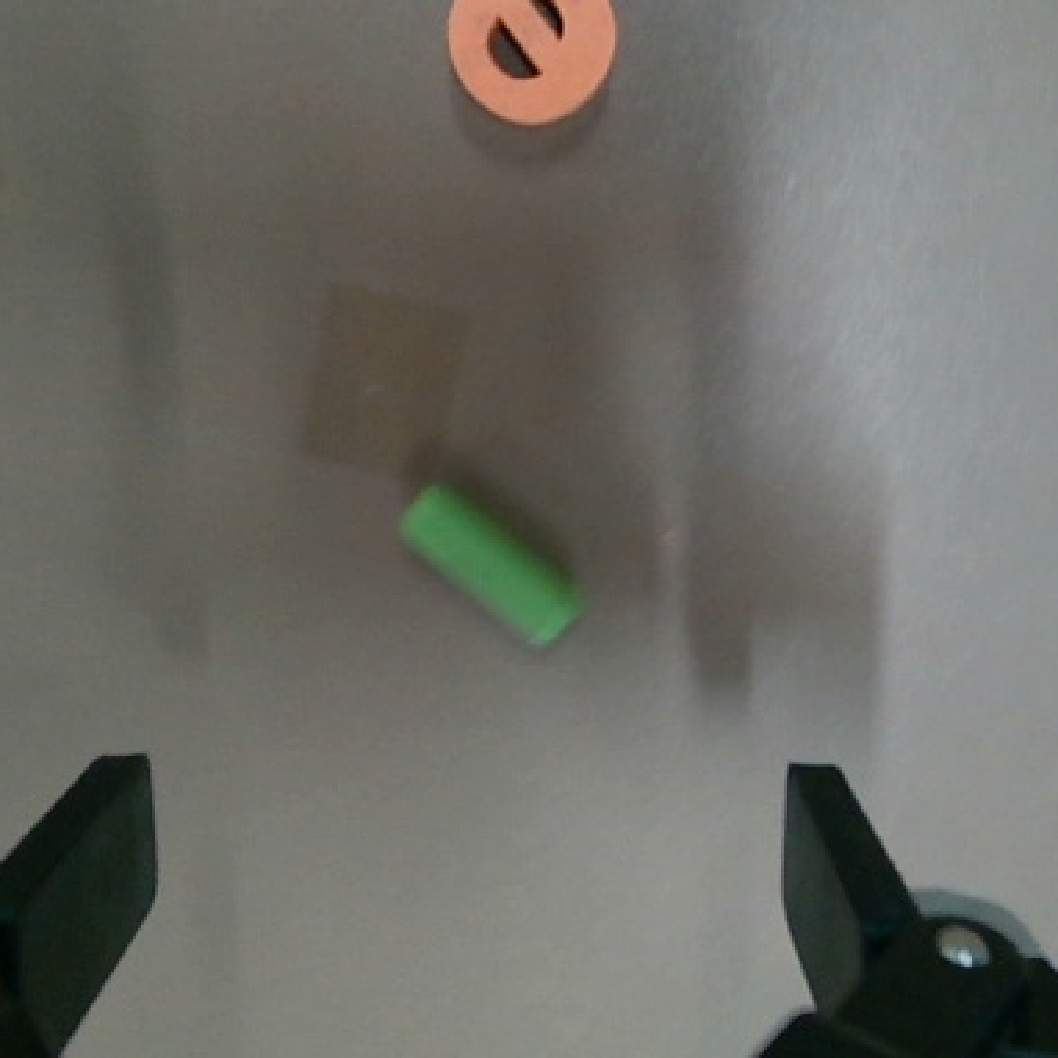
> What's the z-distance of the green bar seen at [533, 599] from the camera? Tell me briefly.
Approximately 17.7 cm.
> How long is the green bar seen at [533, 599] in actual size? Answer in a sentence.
I make the green bar seen at [533, 599] about 3.2 cm.
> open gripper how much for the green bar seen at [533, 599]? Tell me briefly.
1.1 cm or so.
